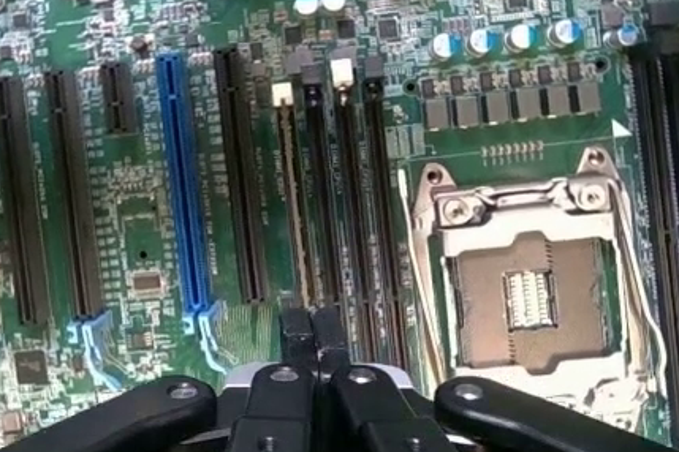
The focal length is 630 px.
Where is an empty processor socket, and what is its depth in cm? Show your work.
Pixel: (531, 296)
Edges: (423, 306), (642, 284)
Size in pixels = √((642 - 423)² + (306 - 284)²) = 220 px
Real size ≈ 7.4 cm
Distance = focal length · real size / size in pixels = 630 · 7.4 / 220 = 21.2 cm
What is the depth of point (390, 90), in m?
0.220
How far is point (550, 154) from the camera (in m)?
0.216
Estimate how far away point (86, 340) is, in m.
0.212
